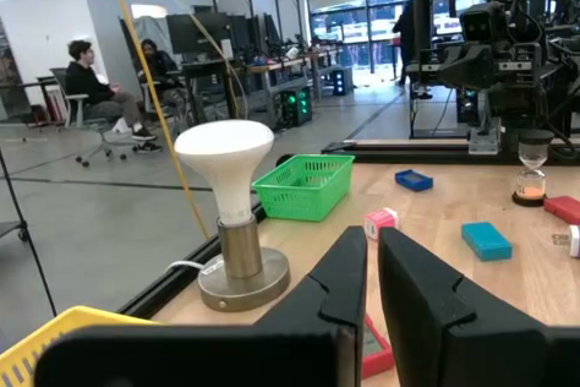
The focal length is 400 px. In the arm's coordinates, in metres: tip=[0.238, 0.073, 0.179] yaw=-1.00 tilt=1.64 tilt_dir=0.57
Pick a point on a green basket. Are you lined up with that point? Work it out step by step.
Green basket: at (300, 190)
Where the gripper would land if lowered vertically: below the image
Error right in the image ~ -0.073 m
Error up in the image ~ 0.418 m
Image right, in the arm's axes = (cos(yaw), sin(yaw)) = (cos(-1.00), sin(-1.00)) = (0.540, -0.841)
Image up, in the arm's axes = (-sin(yaw), cos(yaw)) = (0.841, 0.540)
Move = error right * image right + error up * image up = -0.073 * (0.540, -0.841) + 0.418 * (0.841, 0.540) = (0.312, 0.287) m
New position = tip + move = (0.238, 0.073) + (0.312, 0.287) = (0.550, 0.360) m
Distance to move = sqrt(0.312**2 + 0.287**2) = 0.424 m
Lined up (within 0.02 m)? 0.424 >= 0.02, so no
